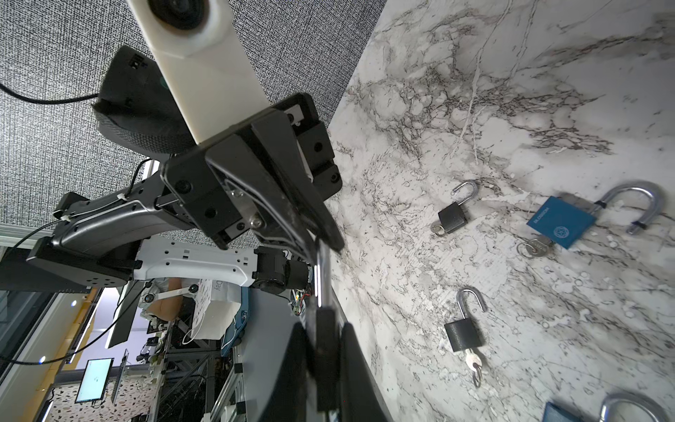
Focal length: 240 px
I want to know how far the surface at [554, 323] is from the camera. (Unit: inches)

The depth at the surface at [554, 323] is 8.7 in.

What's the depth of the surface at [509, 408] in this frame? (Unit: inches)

The z-distance from the camera to the surface at [509, 408] is 9.1 in.

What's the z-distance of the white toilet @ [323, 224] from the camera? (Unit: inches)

I don't see a white toilet.

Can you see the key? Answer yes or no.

yes

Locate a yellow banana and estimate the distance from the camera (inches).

I can't spot any yellow banana.

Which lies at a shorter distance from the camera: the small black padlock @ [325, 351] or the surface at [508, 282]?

Of the small black padlock @ [325, 351] and the surface at [508, 282], the lower depth value goes to the small black padlock @ [325, 351].

